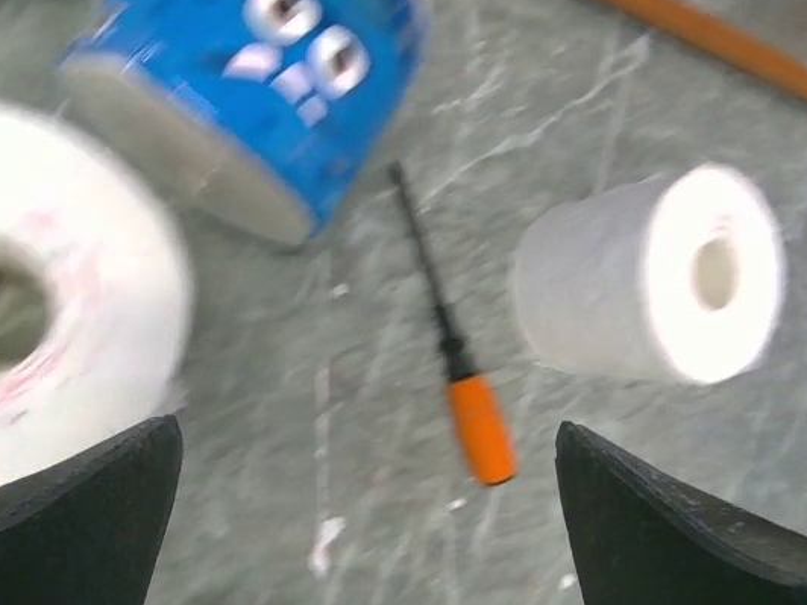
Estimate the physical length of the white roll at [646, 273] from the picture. The longest measurement of the white roll at [646, 273] is around 5.9 inches.
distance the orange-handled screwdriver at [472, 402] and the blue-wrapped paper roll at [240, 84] The distance from the orange-handled screwdriver at [472, 402] to the blue-wrapped paper roll at [240, 84] is 8.3 inches.
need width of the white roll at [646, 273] Width-wise, the white roll at [646, 273] comes in at 4.0 inches.
